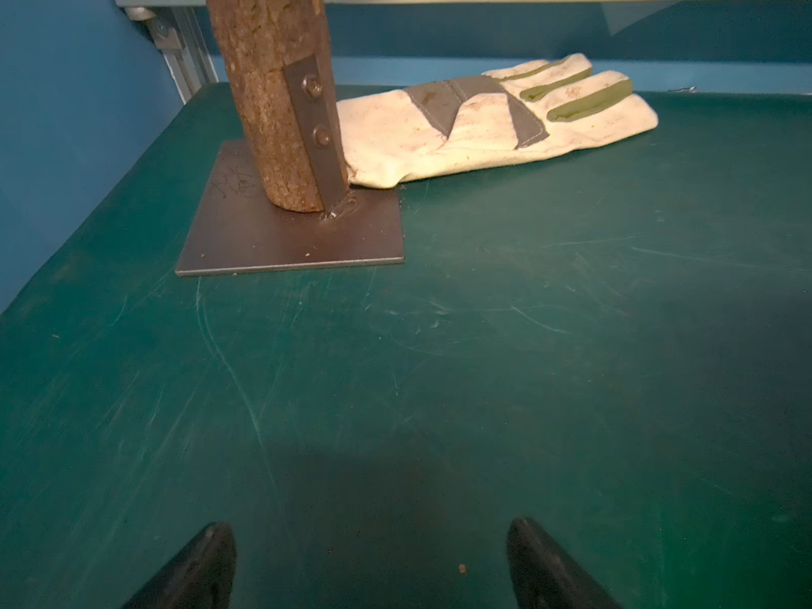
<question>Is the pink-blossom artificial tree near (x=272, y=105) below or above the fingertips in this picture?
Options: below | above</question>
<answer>above</answer>
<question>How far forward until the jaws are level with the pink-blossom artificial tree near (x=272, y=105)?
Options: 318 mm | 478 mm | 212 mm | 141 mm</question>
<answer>141 mm</answer>
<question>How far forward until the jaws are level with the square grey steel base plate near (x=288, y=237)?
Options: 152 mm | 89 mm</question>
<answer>152 mm</answer>
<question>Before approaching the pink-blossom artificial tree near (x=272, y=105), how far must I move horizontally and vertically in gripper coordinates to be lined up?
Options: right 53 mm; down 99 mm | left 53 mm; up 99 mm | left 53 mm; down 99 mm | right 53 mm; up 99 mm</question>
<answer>left 53 mm; up 99 mm</answer>
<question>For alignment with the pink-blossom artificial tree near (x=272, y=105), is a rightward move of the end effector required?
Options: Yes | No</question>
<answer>No</answer>
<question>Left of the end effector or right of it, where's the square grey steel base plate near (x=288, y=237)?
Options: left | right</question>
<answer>left</answer>
